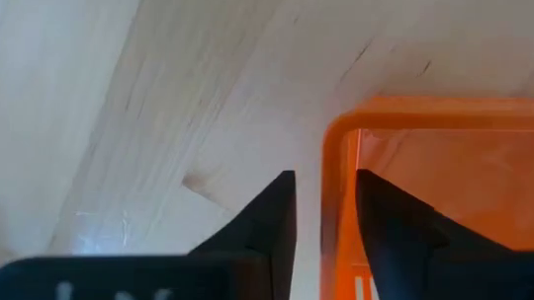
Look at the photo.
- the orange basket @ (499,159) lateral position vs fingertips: Right by 7.7 cm.
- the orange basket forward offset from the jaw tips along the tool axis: 2.5 cm.
